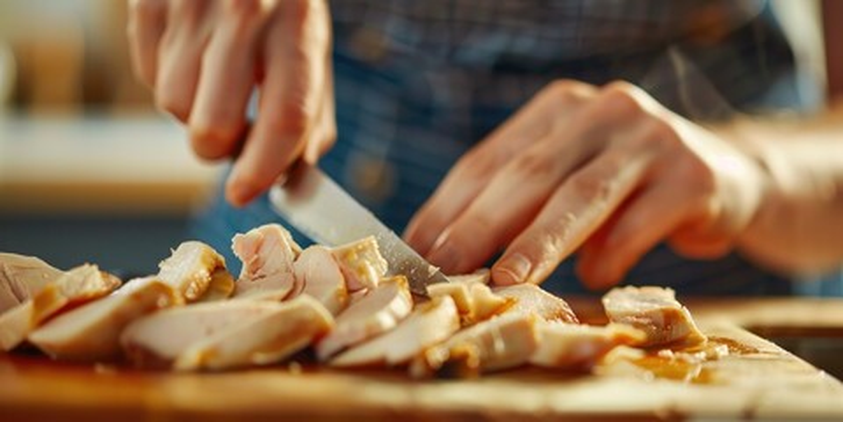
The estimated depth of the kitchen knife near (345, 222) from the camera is 33.5 in.
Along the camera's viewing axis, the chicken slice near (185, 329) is 27.6 in out.
